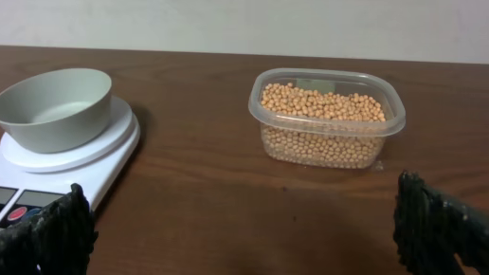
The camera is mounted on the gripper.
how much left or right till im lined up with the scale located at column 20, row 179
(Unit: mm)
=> 217 to the left
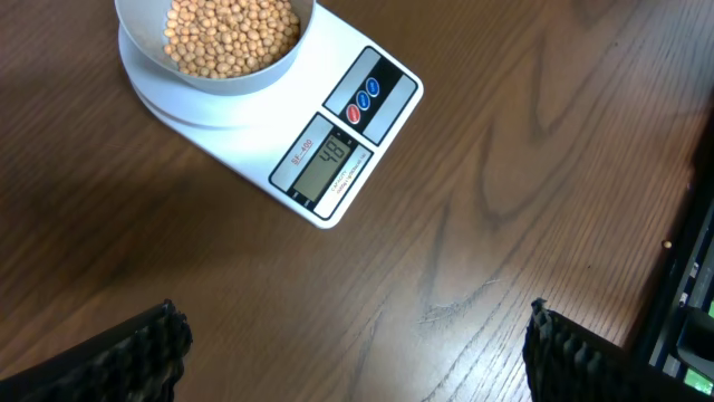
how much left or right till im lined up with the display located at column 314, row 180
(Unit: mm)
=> 35 to the left
